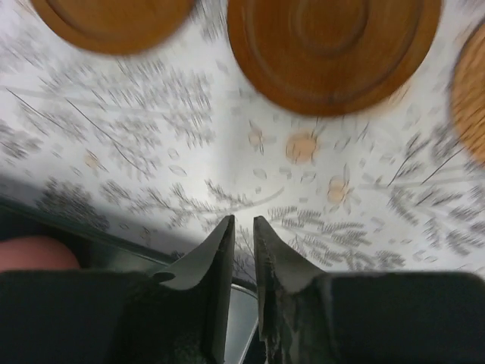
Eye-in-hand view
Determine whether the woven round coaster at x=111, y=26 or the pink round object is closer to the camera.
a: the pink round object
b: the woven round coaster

b

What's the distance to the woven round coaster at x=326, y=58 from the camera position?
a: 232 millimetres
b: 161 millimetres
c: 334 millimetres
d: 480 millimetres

b

